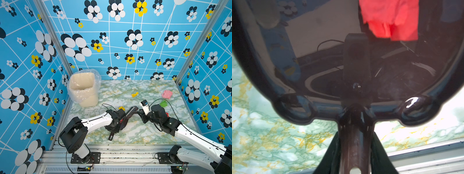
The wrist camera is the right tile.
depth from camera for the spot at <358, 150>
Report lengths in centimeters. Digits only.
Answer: 7.0
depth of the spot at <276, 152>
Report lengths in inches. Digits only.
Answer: 6.6
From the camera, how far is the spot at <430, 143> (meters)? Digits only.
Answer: 0.140
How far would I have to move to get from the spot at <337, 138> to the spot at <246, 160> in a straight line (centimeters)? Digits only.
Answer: 20.0
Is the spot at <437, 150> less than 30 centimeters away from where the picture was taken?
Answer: Yes.
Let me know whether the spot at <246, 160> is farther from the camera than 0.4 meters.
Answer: No.
